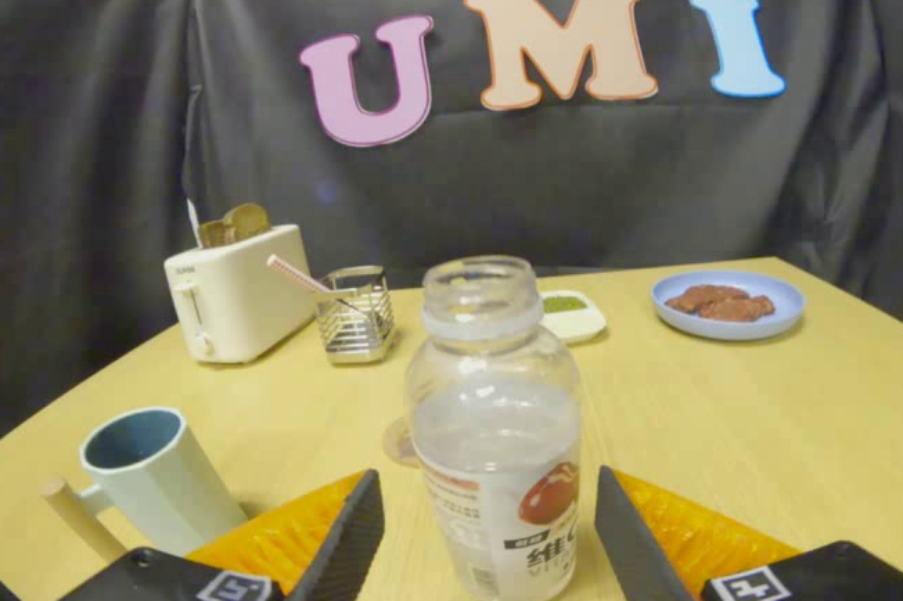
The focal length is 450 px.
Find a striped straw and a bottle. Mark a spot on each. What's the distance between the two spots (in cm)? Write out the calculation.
Striped straw: at (279, 265), depth ≈ 39.8 cm
Bottle: at (495, 413), depth ≈ 13.0 cm
Offset across the image ≈ 22.6 cm
Depth offset = 39.8 - 13.0 = 26.8 cm
Straight-line distance = √(offset across the image² + depth offset²) = √(22.6² + 26.8²) = 35.1 cm
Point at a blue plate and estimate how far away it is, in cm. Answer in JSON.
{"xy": [759, 285], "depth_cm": 50.8}
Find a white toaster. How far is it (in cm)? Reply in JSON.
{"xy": [243, 306], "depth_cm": 47.5}
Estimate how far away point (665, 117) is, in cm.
72.1
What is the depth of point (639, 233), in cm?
79.8
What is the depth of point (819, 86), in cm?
61.0
